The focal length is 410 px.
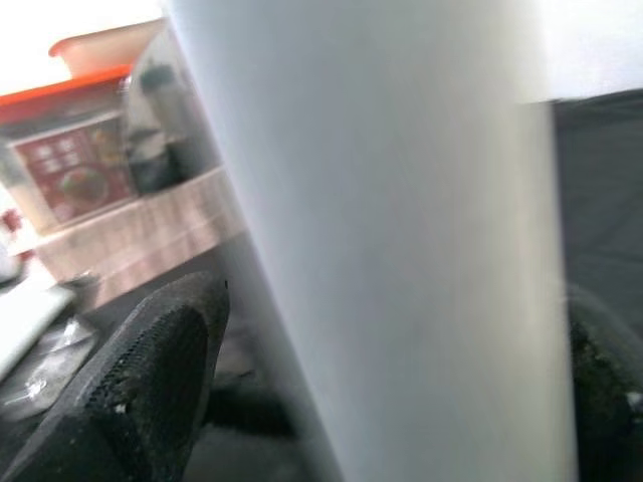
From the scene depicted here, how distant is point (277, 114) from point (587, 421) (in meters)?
0.07

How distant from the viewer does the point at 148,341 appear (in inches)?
2.62

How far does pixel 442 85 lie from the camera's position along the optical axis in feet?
0.15

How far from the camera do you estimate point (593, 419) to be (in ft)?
0.21

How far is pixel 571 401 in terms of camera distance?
6.6 cm

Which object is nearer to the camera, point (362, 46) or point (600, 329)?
point (362, 46)

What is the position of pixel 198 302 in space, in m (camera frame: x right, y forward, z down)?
(-0.024, 0.079, 0.013)

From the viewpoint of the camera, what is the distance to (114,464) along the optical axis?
0.06m

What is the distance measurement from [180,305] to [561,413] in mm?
67

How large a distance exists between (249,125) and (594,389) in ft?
0.21

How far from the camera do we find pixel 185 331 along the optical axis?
0.07 metres

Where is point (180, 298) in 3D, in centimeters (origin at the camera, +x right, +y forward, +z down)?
(-2.7, 7.7, 1.2)

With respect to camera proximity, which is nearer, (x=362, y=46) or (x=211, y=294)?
(x=362, y=46)

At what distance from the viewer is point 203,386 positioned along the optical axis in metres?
0.08

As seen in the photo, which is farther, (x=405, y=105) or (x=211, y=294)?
(x=211, y=294)

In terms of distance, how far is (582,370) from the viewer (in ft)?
0.21

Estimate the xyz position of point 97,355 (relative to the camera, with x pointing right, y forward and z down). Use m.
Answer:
(-0.036, 0.065, 0.019)

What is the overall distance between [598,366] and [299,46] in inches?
2.50

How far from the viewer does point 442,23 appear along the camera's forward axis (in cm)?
4.2

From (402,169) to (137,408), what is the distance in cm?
5.2
